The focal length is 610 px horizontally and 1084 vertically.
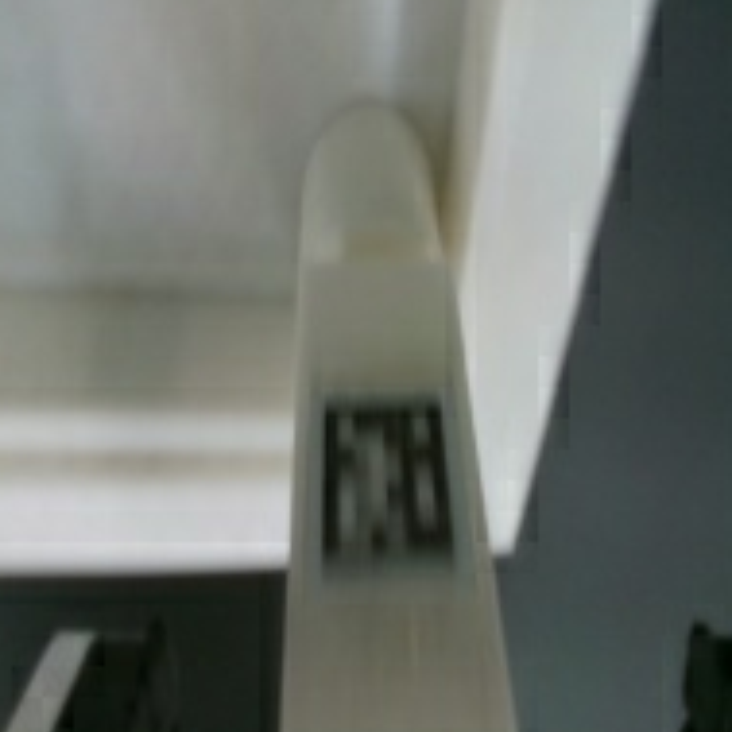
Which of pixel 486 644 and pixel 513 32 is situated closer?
pixel 486 644

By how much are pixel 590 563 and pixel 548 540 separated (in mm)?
21

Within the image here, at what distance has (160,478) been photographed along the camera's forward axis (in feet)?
0.500

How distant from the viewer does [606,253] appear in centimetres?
16.7

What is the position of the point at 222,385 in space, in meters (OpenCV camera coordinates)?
(-0.035, 0.003, 0.151)

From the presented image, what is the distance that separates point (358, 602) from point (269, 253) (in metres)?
0.081

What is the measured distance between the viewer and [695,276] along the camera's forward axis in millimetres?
173

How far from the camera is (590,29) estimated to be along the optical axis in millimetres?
108

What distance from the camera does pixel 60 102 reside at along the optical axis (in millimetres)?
138

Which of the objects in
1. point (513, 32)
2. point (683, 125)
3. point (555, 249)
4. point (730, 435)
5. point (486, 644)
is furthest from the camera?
point (730, 435)

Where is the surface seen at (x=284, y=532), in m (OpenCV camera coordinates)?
(-0.021, 0.025, 0.163)

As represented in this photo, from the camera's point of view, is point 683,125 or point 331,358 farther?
point 683,125

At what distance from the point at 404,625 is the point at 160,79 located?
0.298ft

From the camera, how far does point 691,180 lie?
15.9 centimetres

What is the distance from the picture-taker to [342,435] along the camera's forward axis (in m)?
0.102

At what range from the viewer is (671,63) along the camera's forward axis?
144 mm

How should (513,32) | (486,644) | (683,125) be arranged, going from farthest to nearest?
(683,125)
(513,32)
(486,644)

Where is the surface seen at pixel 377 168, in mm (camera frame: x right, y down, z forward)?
(3, -24, 134)

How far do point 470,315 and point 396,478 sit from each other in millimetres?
44

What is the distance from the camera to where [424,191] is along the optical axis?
0.137m

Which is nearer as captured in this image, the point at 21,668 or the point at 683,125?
the point at 683,125

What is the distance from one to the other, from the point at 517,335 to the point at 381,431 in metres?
0.049

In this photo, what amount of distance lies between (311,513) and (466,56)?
0.230 ft
